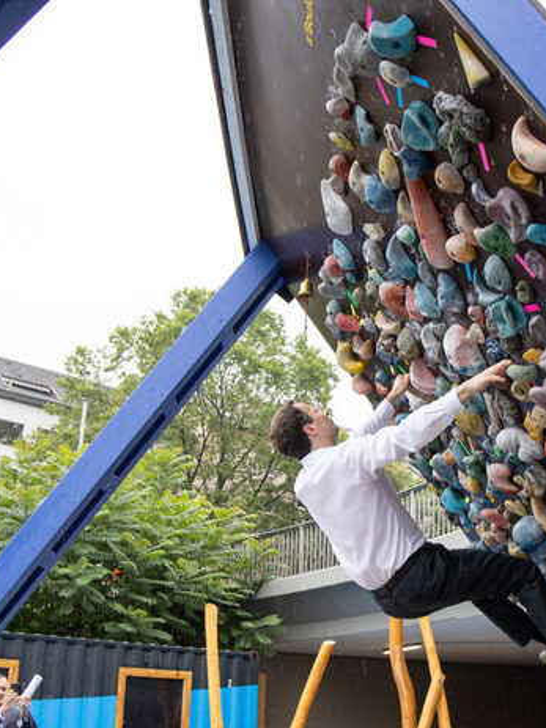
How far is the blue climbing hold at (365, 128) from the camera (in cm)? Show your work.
Edges: (360, 106), (367, 147)
Real span ≈ 10.5 cm
Span in the image = √((367 - 360)² + (147 - 106)²) = 42 px
Focal length ≈ 890 px
Depth = focal length · real span / span in the image = 890 · 10.5 / 42 = 222.5 cm
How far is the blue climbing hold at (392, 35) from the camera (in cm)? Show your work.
Edges: (367, 37), (416, 37)
Real span ≈ 10.5 cm
Span in the image = 416 - 367 = 49 px
Depth = focal length · real span / span in the image = 890 · 10.5 / 49 = 190.7 cm
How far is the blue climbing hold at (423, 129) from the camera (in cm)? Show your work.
Edges: (421, 100), (421, 151)
Real span ≈ 11.4 cm
Span in the image = 151 - 100 = 51 px
Depth = focal length · real span / span in the image = 890 · 11.4 / 51 = 198.9 cm
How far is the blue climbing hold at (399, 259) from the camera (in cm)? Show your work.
Edges: (394, 236), (406, 282)
Real span ≈ 13.1 cm
Span in the image = √((406 - 394)² + (282 - 236)²) = 48 px
Depth = focal length · real span / span in the image = 890 · 13.1 / 48 = 242.9 cm
